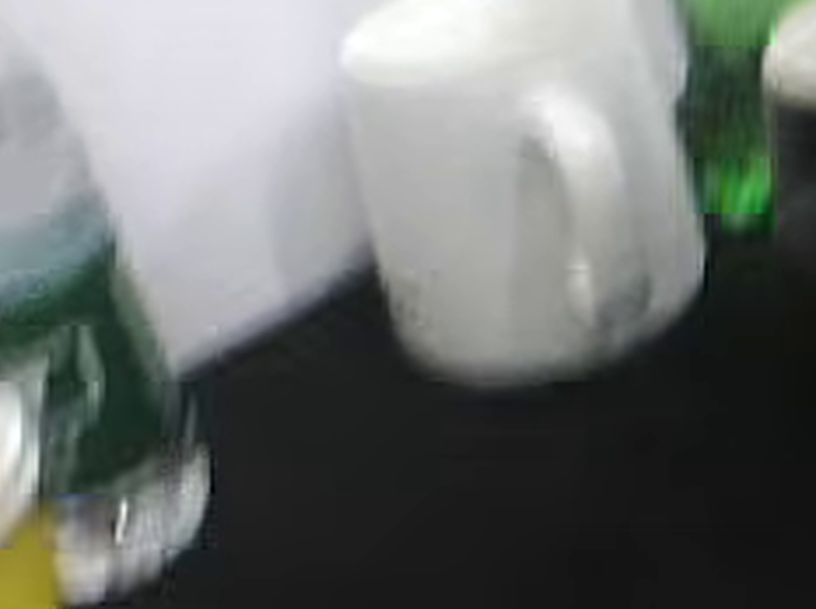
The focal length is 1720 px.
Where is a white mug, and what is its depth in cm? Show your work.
Pixel: (534, 218)
Opposite edges: (369, 208), (677, 138)
Apparent size = √((677 - 369)² + (208 - 138)²) = 316 px
Physical size ≈ 8.2 cm
Depth = focal length × physical size / apparent size = 1720 × 8.2 / 316 = 44.6 cm
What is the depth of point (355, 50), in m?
0.455
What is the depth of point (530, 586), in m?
0.364
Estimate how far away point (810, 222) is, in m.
0.357
